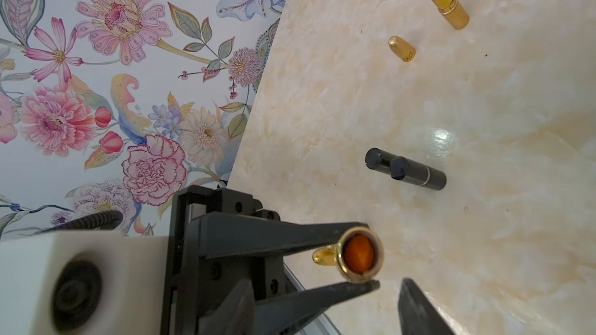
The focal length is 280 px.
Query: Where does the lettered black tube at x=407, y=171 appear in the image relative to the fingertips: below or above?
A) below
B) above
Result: B
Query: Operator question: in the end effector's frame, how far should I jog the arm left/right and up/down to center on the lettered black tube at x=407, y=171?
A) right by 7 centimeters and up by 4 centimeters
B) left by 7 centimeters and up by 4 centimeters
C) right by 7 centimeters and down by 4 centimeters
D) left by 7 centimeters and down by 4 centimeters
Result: C
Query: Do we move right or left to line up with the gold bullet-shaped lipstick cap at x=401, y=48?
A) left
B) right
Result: B
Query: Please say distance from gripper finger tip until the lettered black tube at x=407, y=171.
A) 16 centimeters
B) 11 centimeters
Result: A
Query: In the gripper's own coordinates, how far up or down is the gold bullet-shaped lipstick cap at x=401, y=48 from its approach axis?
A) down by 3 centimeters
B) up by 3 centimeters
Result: B
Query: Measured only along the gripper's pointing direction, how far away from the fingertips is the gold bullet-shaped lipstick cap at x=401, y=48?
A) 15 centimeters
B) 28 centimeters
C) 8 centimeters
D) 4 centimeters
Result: B
